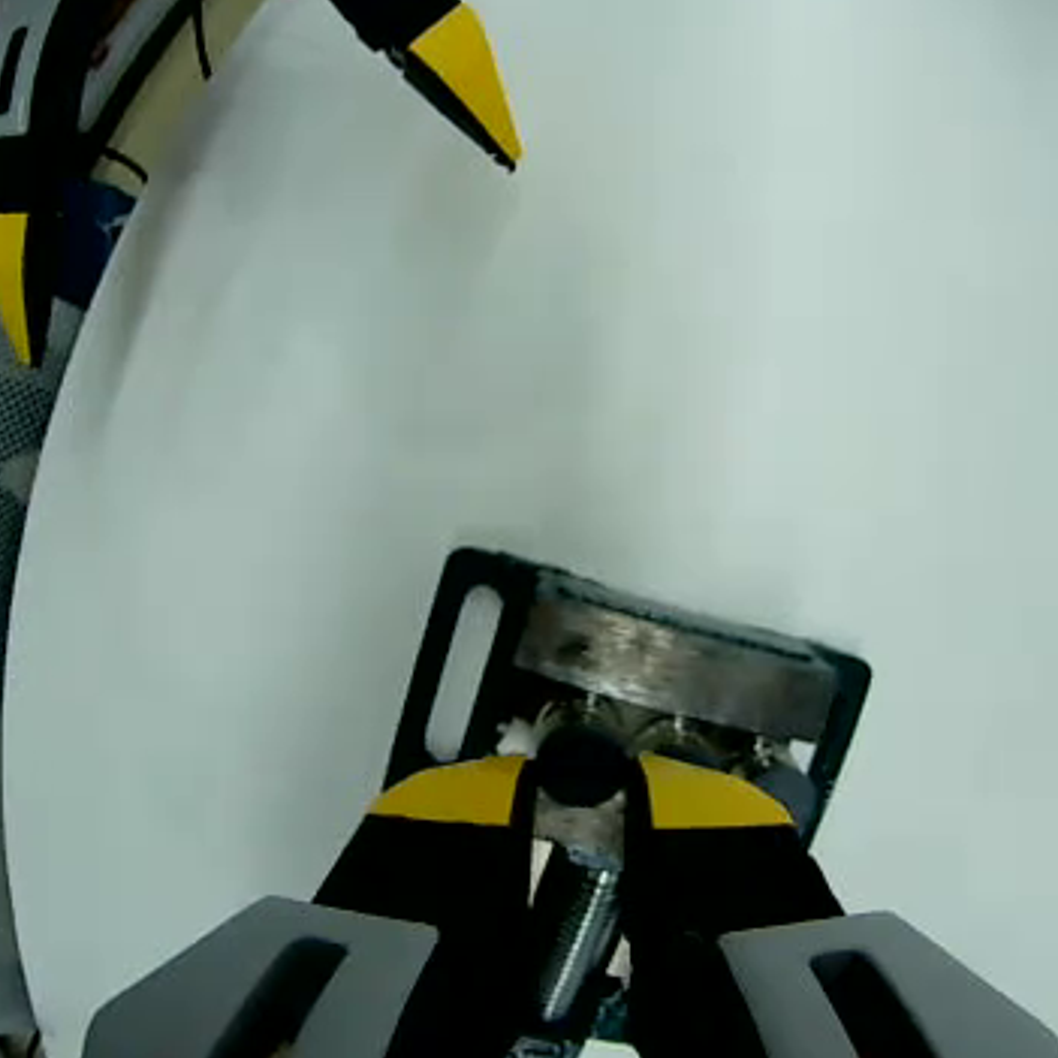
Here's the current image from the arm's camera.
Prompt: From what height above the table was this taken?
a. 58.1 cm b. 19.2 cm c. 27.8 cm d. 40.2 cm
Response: b

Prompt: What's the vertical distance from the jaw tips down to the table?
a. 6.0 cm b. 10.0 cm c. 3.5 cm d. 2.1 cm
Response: a

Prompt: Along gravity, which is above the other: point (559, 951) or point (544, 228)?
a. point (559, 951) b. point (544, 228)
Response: a

